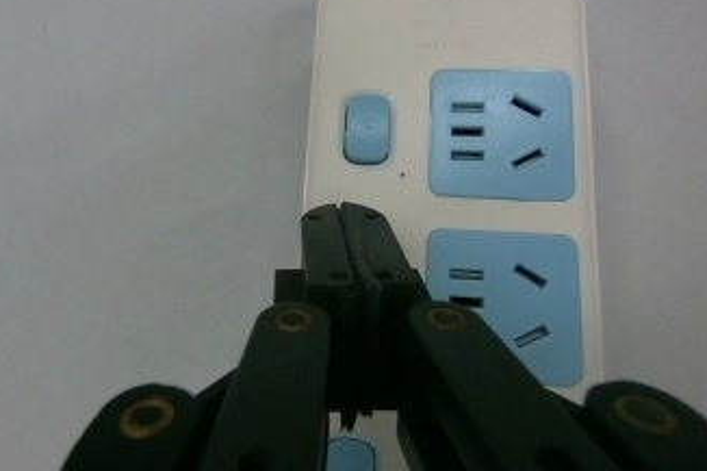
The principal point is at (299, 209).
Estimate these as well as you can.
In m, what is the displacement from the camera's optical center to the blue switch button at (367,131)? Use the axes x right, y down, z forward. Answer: (0.017, -0.020, 0.120)
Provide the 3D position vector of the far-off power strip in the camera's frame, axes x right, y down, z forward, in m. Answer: (0.038, -0.021, 0.119)
